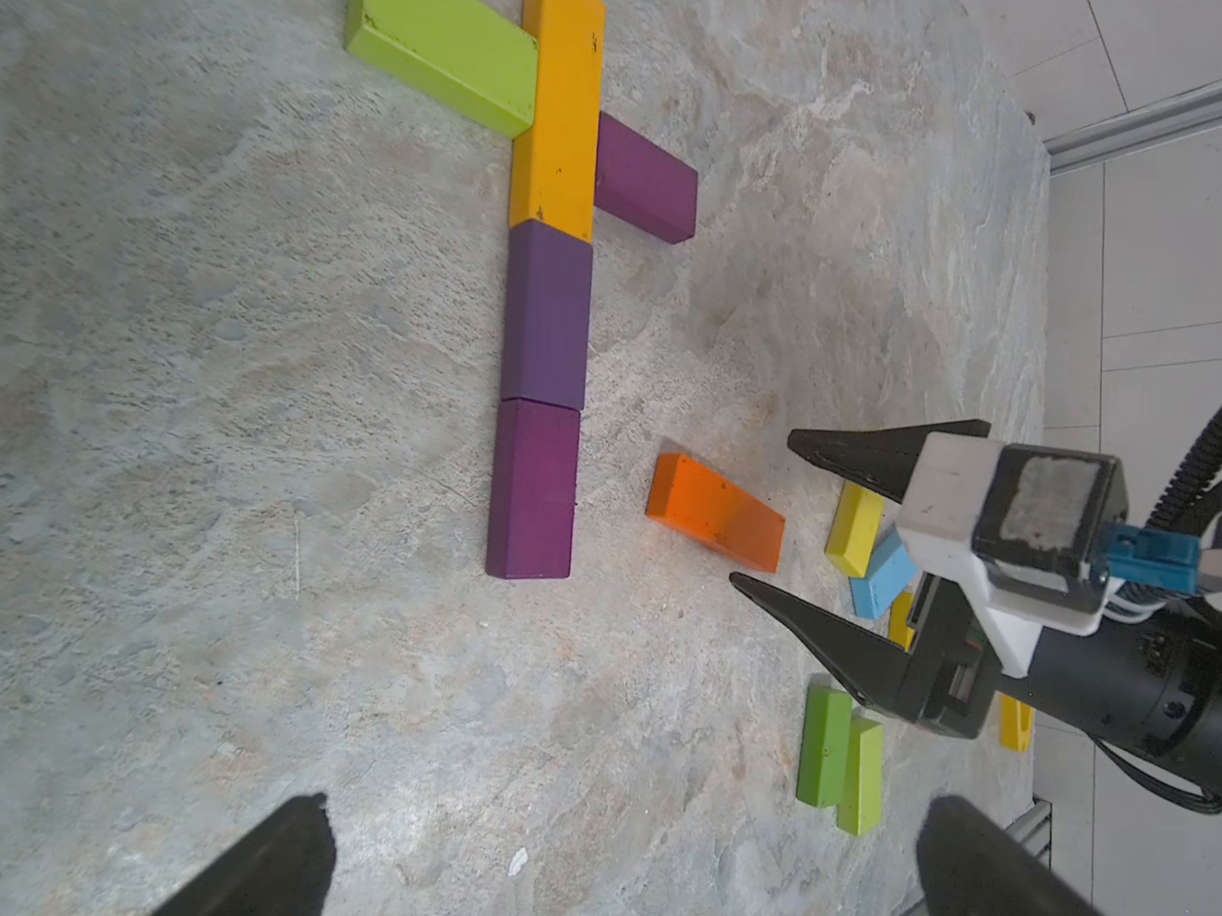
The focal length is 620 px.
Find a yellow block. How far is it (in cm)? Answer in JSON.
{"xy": [565, 12], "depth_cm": 22.7}
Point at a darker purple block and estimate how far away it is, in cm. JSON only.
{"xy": [547, 259], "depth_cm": 22.1}
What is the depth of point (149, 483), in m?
0.154
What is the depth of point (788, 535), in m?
0.347
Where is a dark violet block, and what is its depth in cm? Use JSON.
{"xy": [646, 186], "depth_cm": 25.5}
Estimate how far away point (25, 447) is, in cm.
14.0
